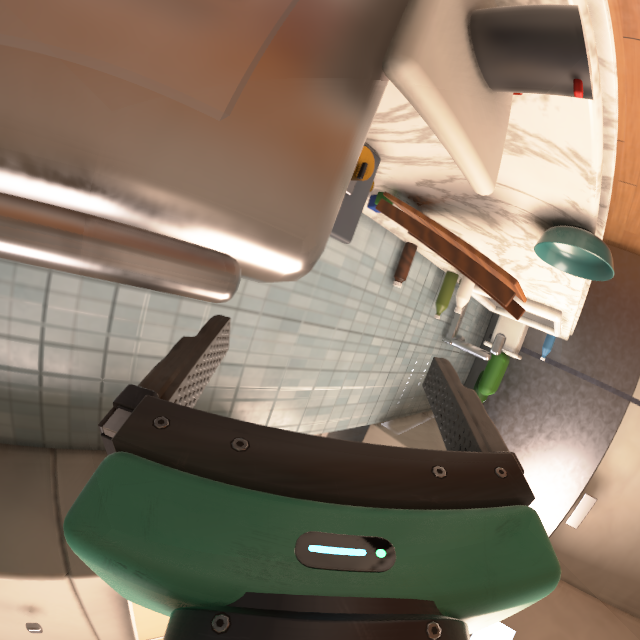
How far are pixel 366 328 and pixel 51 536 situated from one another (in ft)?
3.880

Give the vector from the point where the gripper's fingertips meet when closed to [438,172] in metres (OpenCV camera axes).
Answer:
(0.201, -0.276, 0.306)

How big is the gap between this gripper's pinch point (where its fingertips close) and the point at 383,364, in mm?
1257

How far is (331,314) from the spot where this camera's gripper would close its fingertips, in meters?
0.875

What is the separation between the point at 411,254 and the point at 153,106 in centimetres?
116.0

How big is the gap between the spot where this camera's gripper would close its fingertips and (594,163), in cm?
37.8

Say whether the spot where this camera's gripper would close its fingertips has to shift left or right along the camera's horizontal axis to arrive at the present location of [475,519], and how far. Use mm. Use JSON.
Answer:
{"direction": "right", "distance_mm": 30}

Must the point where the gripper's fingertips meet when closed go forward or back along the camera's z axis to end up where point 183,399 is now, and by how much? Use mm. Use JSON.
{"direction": "back", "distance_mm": 58}

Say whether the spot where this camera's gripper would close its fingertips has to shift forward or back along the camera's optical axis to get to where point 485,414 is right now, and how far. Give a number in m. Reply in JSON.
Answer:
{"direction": "back", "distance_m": 0.047}

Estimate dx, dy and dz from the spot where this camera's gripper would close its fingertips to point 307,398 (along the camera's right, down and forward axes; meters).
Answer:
(-0.052, 0.270, 0.943)

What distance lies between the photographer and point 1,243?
0.040m

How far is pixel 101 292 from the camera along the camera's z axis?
21.58 inches

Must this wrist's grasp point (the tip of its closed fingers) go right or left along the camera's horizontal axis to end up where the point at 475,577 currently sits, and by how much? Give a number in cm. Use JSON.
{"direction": "right", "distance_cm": 2.5}

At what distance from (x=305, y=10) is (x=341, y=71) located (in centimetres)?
3.3

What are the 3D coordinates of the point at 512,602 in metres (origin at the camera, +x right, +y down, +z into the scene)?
(0.040, 0.059, 0.035)

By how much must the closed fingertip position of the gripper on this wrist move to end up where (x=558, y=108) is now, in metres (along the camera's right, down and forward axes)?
(0.228, -0.225, 0.023)

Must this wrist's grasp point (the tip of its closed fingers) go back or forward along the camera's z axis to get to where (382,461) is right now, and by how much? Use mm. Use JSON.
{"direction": "back", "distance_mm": 94}

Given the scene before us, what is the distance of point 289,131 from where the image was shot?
0.101 m

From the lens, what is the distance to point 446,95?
0.339ft

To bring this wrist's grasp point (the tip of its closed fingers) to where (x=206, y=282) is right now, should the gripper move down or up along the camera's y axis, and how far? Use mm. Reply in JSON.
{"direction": "up", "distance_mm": 28}
